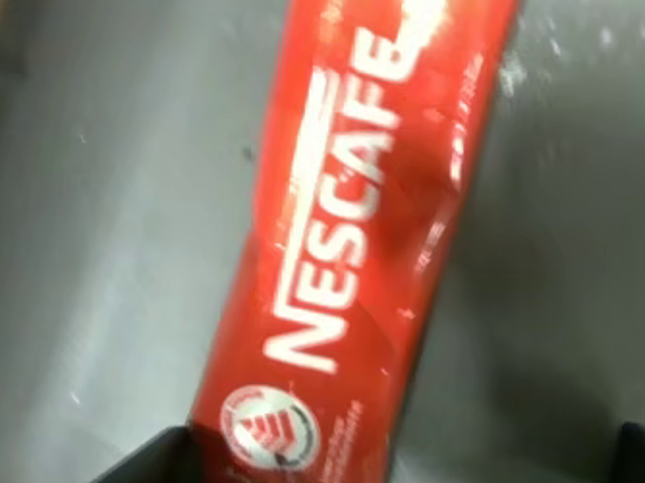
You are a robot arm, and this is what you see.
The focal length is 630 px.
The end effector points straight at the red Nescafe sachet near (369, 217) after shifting 4 mm left and 38 mm up.
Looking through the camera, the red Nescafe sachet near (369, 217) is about 84 mm away.
